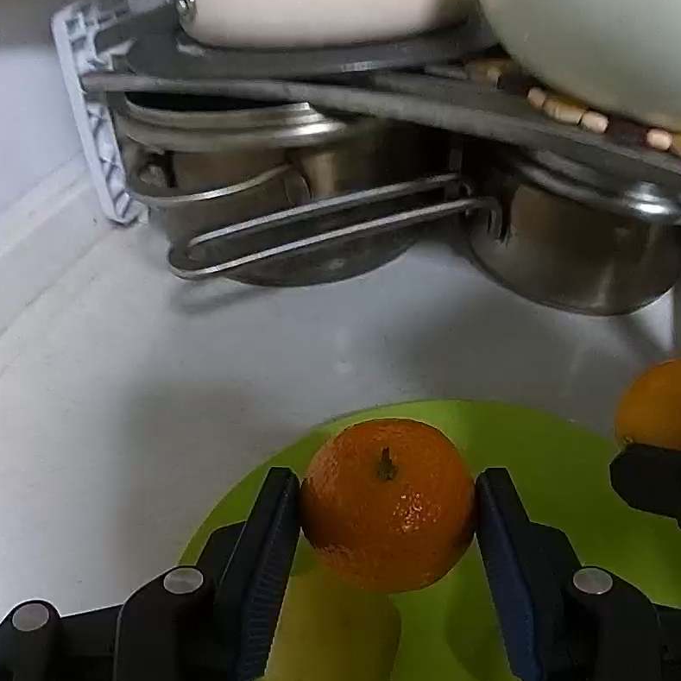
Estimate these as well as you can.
Q1. Width across the orange located at [385, 490], please. Answer in cm.
A1. 3.6

